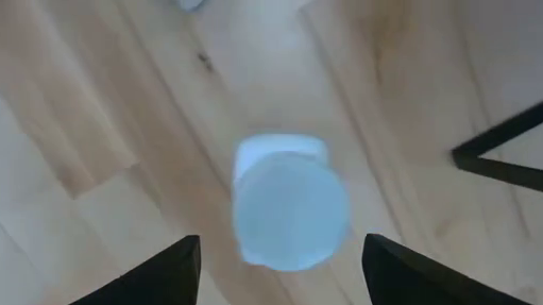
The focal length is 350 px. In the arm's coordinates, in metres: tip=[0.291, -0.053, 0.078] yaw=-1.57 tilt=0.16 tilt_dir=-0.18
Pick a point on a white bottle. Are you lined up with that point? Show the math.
White bottle: at (291, 203)
Where the gripper would land: (283, 243)
Error right in the picture: about 0.003 m
Error up in the picture: about 0.015 m
Picture right, in the arm's axes = (cos(yaw), sin(yaw)) = (cos(-1.57), sin(-1.57)) = (0.001, -1.000)
Picture up, in the arm's axes = (-sin(yaw), cos(yaw)) = (1.000, 0.001)
Move = error right * picture right + error up * picture up = 0.003 * (0.001, -1.000) + 0.015 * (1.000, 0.001) = (0.015, -0.003) m
Target = tip + move = (0.291, -0.053) + (0.015, -0.003) = (0.306, -0.056) m
Length of the move = sqrt(0.015^2 + (-0.003)^2) = 0.015 m
Lined up (within 0.02 m)? 0.015 < 0.02, so yes
